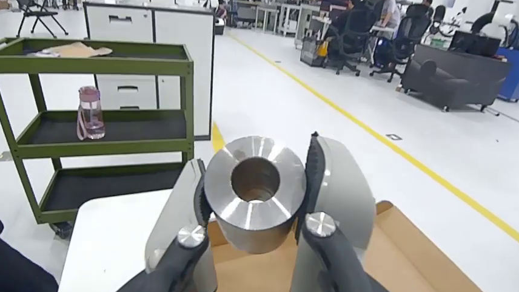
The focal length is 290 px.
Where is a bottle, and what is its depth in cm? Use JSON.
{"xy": [91, 127], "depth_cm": 116.7}
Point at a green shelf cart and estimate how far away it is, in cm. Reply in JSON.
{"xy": [131, 132], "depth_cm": 124.6}
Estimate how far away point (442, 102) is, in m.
2.859
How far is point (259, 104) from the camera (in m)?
2.607
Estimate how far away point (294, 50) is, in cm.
479.1
